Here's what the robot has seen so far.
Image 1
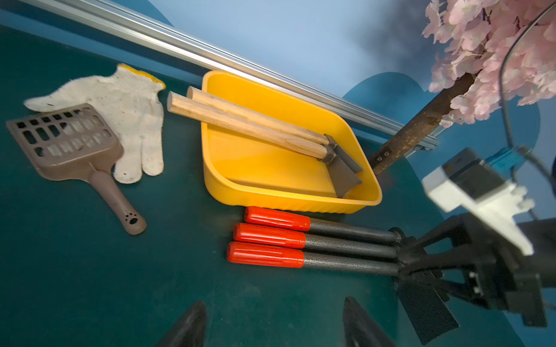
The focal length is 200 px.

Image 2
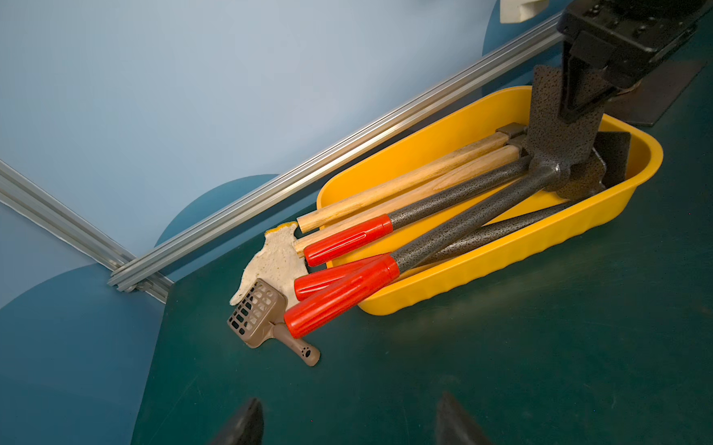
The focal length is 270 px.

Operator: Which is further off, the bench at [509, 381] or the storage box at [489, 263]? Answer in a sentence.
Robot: That would be the storage box.
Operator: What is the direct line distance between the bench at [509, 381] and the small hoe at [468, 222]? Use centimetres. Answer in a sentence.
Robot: I'd say 14.4 centimetres.
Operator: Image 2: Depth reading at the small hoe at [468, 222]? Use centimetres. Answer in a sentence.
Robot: Its depth is about 27.9 centimetres.
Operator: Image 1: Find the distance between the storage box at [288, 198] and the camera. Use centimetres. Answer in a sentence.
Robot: Its depth is about 29.7 centimetres.
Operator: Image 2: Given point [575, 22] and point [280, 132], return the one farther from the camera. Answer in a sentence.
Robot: Point [280, 132] is deeper.
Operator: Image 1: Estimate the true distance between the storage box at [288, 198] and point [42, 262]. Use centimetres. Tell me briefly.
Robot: approx 27.1 centimetres
